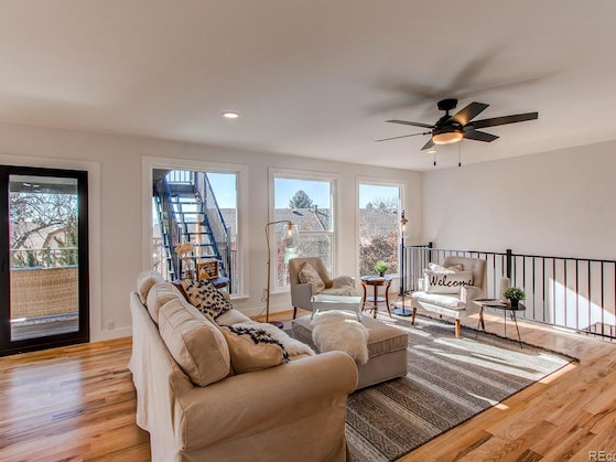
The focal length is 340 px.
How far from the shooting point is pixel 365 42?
204 centimetres

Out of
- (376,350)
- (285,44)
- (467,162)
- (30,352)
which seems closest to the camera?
(285,44)

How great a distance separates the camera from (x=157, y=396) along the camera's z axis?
1.69 m

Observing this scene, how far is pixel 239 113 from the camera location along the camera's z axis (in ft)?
10.7

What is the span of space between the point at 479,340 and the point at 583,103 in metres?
2.63

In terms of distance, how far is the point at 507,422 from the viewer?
2307 mm

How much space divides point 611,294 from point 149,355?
5.61 meters

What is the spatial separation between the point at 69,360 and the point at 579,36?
489 centimetres

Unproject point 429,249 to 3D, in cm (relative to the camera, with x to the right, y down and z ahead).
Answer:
(225, 35, 629)

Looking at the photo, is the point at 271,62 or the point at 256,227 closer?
the point at 271,62

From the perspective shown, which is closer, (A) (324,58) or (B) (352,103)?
(A) (324,58)

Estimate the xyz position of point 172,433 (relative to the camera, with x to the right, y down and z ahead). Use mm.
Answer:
(-566, 846, 1413)

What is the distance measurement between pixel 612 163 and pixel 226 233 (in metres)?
5.37

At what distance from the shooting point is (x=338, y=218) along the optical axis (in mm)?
5856

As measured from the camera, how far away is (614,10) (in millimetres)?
1744

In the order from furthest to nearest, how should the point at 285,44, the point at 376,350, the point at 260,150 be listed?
1. the point at 260,150
2. the point at 376,350
3. the point at 285,44

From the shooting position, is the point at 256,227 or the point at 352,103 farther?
the point at 256,227

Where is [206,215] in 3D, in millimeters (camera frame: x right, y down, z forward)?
(-1597, -244, 5325)

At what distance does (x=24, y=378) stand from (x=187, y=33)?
3.24 metres

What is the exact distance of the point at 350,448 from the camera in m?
2.07

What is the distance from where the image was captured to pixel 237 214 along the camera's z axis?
4.90 metres

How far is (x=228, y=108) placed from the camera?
3.15 meters

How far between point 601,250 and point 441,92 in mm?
3714
